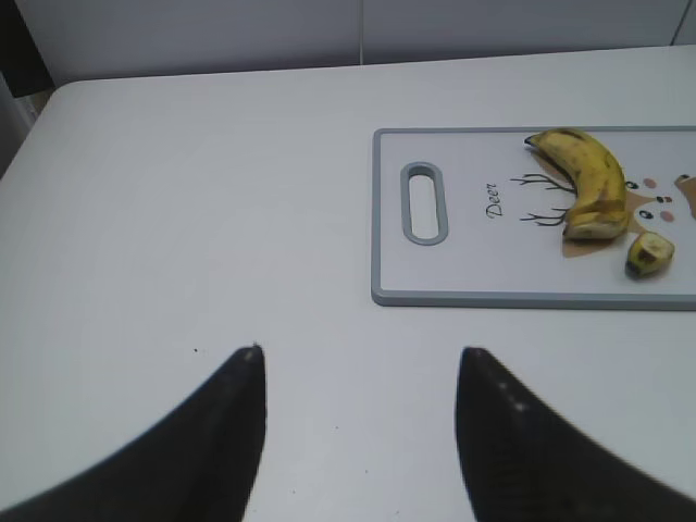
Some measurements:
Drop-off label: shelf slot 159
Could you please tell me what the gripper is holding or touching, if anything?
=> The gripper isn't holding or touching anything.
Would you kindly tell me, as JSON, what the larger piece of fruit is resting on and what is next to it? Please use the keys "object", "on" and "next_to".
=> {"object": "larger banana piece", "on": "cutting board", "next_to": "smaller banana piece"}
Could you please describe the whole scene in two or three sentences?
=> A white table stands against a grey panel, with a white, grey-rimmed cutting board towards its right side. The board has a cartoon deer design, and a banana cut into a large piece and a small piece lies on it. Two dark gripper fingers reach in from the bottom of the view.
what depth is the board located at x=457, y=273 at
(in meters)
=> 0.444
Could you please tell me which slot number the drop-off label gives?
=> The drop-off label gives shelf slot 159.
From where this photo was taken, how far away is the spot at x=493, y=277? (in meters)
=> 0.440
